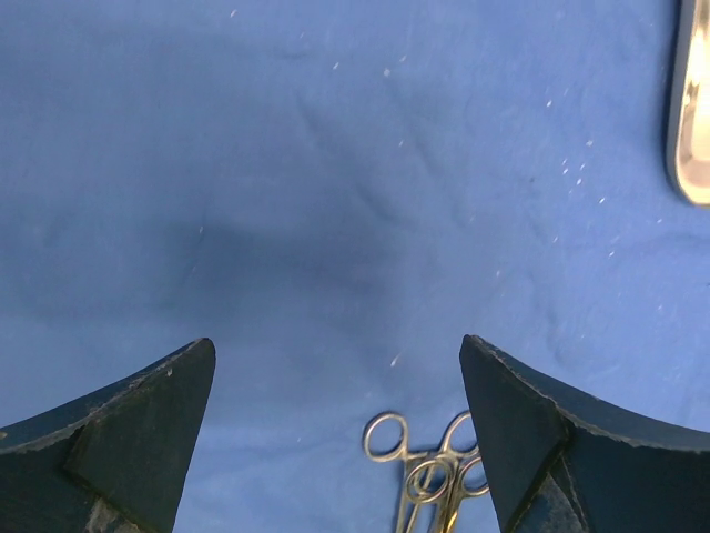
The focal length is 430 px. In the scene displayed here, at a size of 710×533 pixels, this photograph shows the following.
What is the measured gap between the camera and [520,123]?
0.179m

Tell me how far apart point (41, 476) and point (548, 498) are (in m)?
0.087

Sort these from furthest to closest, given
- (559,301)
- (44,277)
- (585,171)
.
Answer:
(559,301) → (585,171) → (44,277)

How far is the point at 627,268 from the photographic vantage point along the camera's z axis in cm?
21.7

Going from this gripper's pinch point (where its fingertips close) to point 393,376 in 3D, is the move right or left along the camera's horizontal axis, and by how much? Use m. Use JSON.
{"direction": "right", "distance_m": 0.023}

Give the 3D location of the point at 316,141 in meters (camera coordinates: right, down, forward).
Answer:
(-0.017, -0.049, 0.164)

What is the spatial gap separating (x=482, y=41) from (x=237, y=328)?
0.150 meters

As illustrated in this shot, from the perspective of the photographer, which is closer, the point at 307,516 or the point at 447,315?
the point at 447,315

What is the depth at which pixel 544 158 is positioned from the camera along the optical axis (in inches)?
7.34

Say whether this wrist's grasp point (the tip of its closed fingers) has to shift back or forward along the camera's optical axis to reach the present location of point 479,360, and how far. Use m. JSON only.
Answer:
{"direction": "back", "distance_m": 0.023}

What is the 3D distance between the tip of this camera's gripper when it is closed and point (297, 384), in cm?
6.1

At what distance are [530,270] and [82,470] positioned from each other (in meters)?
0.187

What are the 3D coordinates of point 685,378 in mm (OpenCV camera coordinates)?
(191, 64, 253)

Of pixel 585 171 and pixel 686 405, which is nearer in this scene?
pixel 585 171

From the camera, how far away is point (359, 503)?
231 millimetres

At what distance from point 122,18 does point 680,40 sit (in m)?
0.217

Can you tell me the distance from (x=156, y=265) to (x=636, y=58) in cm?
21.5

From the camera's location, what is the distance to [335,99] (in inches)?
6.31

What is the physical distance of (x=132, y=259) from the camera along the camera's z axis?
6.46 inches

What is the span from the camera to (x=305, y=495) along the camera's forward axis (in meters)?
0.221

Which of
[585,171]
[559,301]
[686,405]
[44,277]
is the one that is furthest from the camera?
[686,405]

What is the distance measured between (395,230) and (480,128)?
54 mm

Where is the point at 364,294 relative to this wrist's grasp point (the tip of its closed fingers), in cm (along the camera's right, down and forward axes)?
(0.9, -1.4, 4.2)

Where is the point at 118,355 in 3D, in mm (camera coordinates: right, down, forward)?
(-100, 35, 176)

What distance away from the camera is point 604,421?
7.5 cm

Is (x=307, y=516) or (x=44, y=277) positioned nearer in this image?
(x=44, y=277)

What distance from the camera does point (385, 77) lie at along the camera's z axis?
0.161 m
